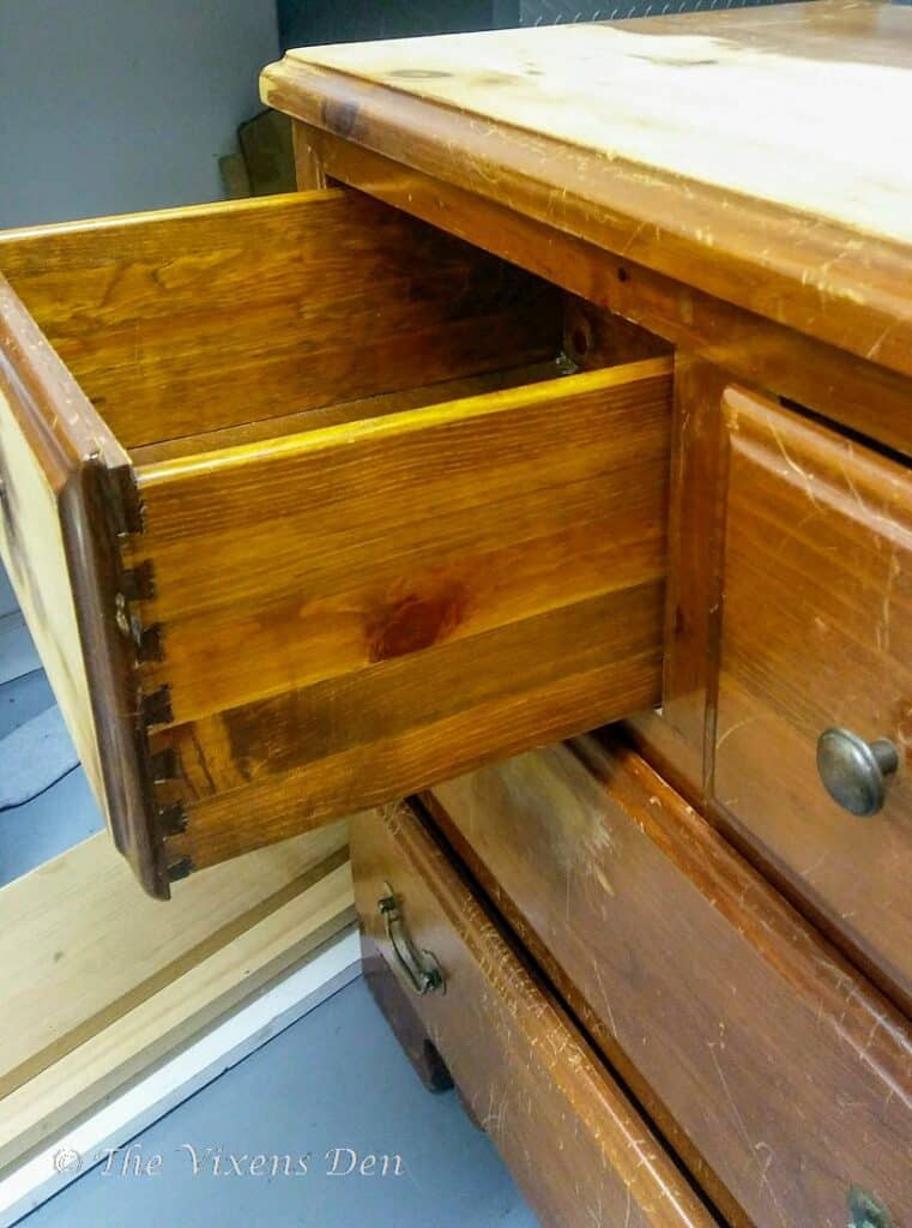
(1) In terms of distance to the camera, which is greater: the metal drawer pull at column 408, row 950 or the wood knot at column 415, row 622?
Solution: The metal drawer pull.
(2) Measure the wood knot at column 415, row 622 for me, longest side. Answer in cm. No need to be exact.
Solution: ~4 centimetres.
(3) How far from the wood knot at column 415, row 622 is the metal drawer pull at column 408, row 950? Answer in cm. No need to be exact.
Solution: ~49 centimetres.
